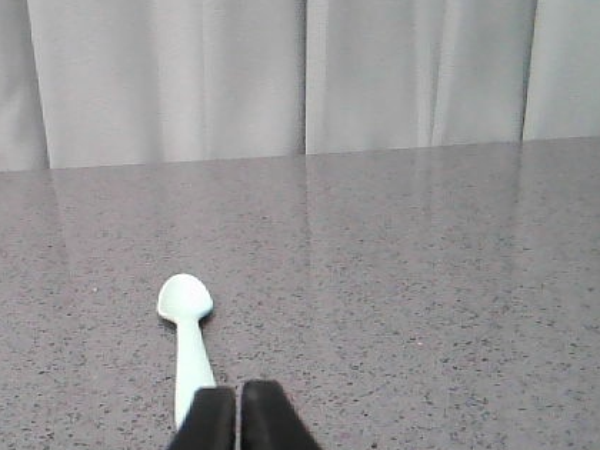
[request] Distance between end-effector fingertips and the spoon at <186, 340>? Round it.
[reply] 25 cm.
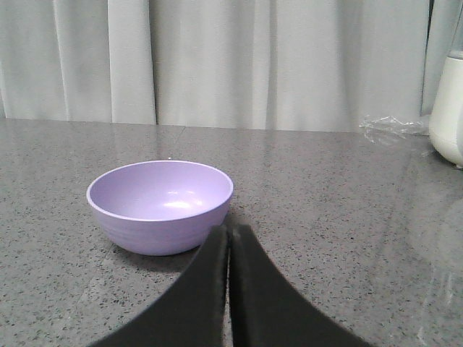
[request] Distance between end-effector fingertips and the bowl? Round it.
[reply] 27 cm.
